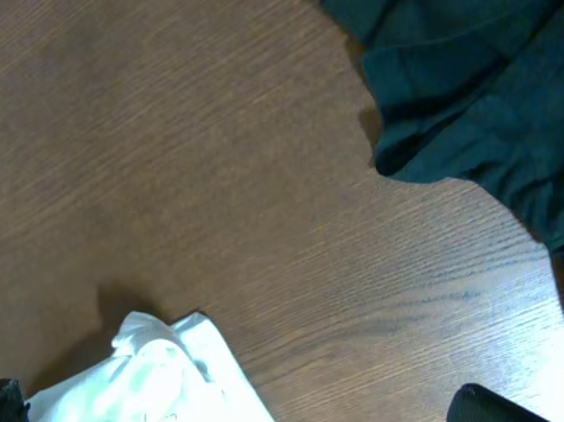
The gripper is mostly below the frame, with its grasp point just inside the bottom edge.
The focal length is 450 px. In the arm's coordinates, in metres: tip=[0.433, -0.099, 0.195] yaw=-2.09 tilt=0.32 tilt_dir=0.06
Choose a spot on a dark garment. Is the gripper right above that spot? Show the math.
Dark garment: at (527, 81)
Going straight down, the gripper lands at: (294, 243)
Error right in the picture: about 0.122 m
Error up in the picture: about 0.094 m
Picture right, in the arm's axes = (cos(yaw), sin(yaw)) = (cos(-2.09), sin(-2.09)) = (-0.496, -0.868)
Picture up, in the arm's axes = (-sin(yaw), cos(yaw)) = (0.868, -0.496)
Move = error right * picture right + error up * picture up = 0.122 * (-0.496, -0.868) + 0.094 * (0.868, -0.496) = (0.021, -0.153) m
Goal = tip + move = (0.433, -0.099) + (0.021, -0.153) = (0.454, -0.252) m
Length of the move = sqrt(0.021^2 + (-0.153)^2) = 0.154 m
Lined up (within 0.02 m)? 0.154 >= 0.02, so no
